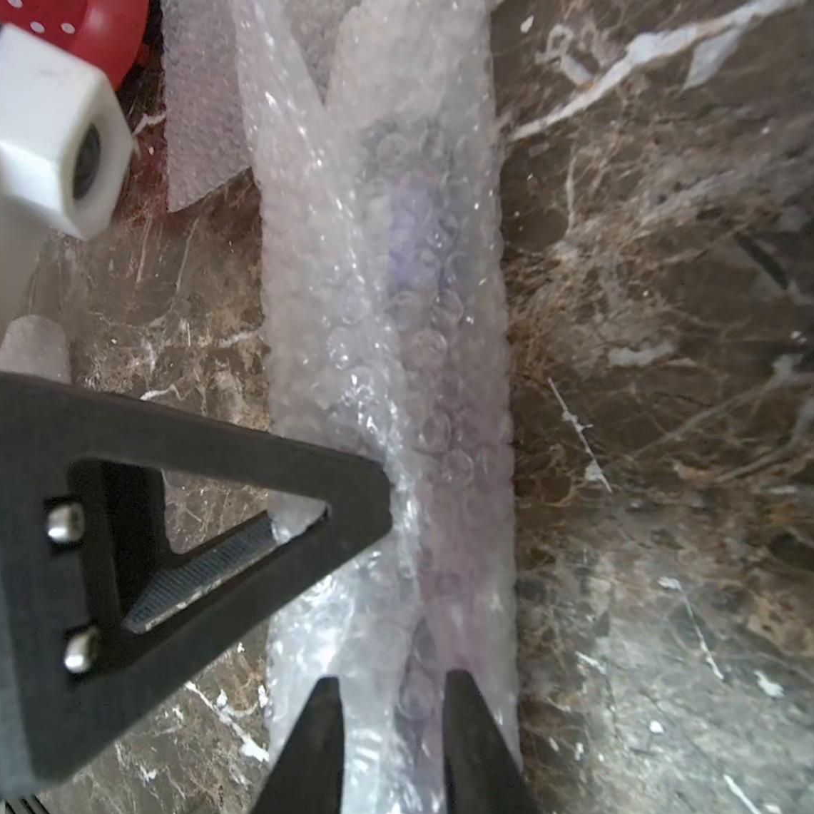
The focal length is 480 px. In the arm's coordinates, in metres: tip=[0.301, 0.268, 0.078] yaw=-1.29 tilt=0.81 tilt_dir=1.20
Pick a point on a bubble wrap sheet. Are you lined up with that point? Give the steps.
Bubble wrap sheet: at (354, 251)
Spot straight below the gripper: (537, 603)
Offset right in the image ≈ -0.022 m
Offset up in the image ≈ 0.090 m
Image right, in the arm's axes = (cos(yaw), sin(yaw)) = (cos(-1.29), sin(-1.29)) = (0.277, -0.961)
Image up, in the arm's axes = (-sin(yaw), cos(yaw)) = (0.961, 0.277)
Move = offset right × image right + offset up × image up = -0.022 × (0.277, -0.961) + 0.090 × (0.961, 0.277) = (0.080, 0.046) m
Goal = tip + move = (0.301, 0.268) + (0.080, 0.046) = (0.381, 0.314) m
Length of the move = √(0.080² + 0.046²) = 0.092 m
Lined up (within 0.02 m)? 0.092 ≥ 0.02, so no
